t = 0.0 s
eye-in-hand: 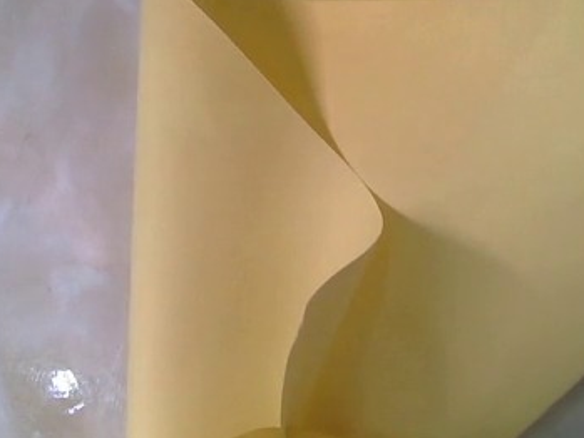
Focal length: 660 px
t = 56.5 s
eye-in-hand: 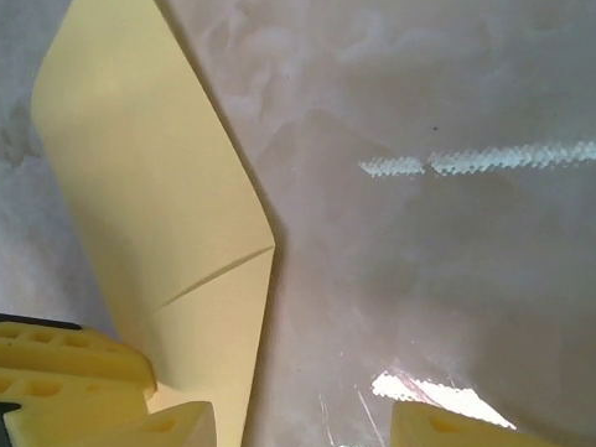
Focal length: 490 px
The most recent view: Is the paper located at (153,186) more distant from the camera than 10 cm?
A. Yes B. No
A
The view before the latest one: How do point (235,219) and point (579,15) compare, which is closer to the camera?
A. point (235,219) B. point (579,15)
B
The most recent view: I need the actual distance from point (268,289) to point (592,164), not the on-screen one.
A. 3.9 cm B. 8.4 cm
B
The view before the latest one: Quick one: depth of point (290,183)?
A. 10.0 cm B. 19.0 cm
A
